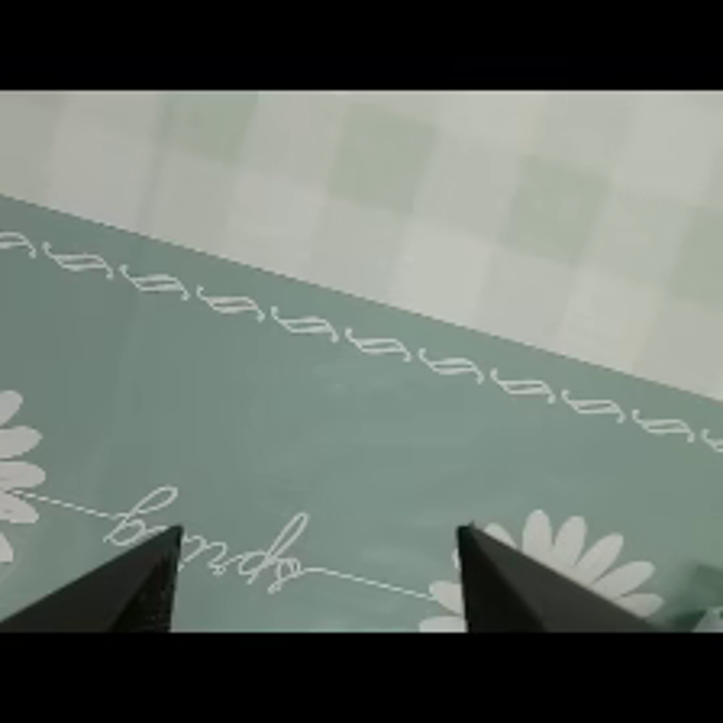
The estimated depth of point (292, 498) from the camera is 37 cm.
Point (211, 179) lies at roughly 34 cm from the camera.
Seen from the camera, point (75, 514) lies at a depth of 37 cm.
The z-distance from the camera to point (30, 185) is 34 cm.
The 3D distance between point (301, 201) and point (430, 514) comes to 16 cm.
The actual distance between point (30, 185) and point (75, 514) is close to 16 cm.
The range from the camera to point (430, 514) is 37 cm.
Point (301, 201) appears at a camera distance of 34 cm.
